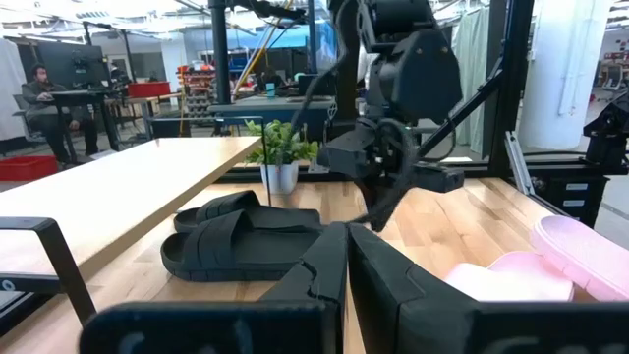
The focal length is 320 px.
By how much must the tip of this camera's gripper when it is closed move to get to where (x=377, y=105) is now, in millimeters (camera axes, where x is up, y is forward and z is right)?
(94, 211, 51)

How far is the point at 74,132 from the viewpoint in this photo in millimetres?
3470

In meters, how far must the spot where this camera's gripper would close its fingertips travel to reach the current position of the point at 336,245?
0.025

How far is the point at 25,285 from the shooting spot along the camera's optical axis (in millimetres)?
187

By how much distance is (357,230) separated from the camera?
3.82 inches

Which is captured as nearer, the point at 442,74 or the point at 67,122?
the point at 442,74

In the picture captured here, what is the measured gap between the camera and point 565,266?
1.061ft

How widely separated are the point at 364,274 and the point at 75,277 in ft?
0.631

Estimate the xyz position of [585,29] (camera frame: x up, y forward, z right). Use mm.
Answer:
(1497, 3137, 2670)

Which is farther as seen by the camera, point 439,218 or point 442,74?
point 439,218

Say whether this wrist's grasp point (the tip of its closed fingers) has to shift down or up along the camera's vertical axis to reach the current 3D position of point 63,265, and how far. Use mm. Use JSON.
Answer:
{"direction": "down", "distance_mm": 29}

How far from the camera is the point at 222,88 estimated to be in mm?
1159

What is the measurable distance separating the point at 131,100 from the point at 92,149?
705 mm

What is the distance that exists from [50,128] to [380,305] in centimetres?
442.1

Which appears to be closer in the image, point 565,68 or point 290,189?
point 290,189

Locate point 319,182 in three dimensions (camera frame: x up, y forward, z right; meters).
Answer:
(-0.005, 0.781, 0.006)

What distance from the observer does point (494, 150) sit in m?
0.730

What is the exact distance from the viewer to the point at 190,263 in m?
0.411

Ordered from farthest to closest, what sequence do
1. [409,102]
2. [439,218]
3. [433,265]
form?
[439,218] > [433,265] > [409,102]

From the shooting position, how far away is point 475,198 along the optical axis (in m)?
0.648

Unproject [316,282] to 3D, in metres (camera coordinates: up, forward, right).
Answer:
(-0.021, 0.064, 0.000)

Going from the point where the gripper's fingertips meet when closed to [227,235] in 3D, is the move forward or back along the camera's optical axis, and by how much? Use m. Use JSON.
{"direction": "forward", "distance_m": 0.297}

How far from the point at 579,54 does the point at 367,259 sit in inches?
169.90

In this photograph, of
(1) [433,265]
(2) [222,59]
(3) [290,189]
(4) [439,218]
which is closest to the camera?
(1) [433,265]

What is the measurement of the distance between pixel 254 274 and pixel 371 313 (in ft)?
1.197

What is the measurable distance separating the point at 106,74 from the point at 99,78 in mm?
83

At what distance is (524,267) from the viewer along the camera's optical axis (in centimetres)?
35.3
